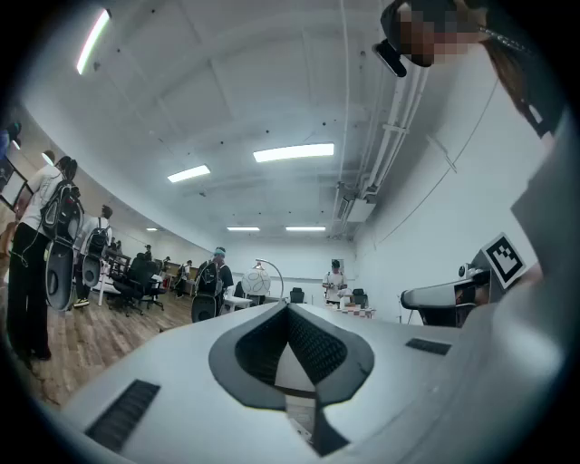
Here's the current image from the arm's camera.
Q1. How far away from the viewer does the globe shade near column 256, row 284 sit, in cm?
A1. It's roughly 53 centimeters from the lens.

Q2. I want to know how far the point at column 240, row 246 is from the globe shade near column 256, row 284. Measure in cm.
A2. My estimate is 568 centimeters.

Q3. Let me know the depth of the point at column 188, row 188. Measure in cm.
A3. 374 centimeters, roughly.

Q4. For this image, determine the depth of the point at column 240, row 246. Measure in cm.
A4. It's 583 centimeters away.

Q5. Less than 900 centimeters between the lens and the point at column 333, row 199?
A5. yes

Q6. From the camera's point of view, is the point at column 190, row 179 or the point at column 199, row 140 farther away?
A6. It's the point at column 190, row 179.

Q7. Work out whether the point at column 397, row 238 or the point at column 257, row 218 is the more distant one.
A7. The point at column 257, row 218 is the farther one.

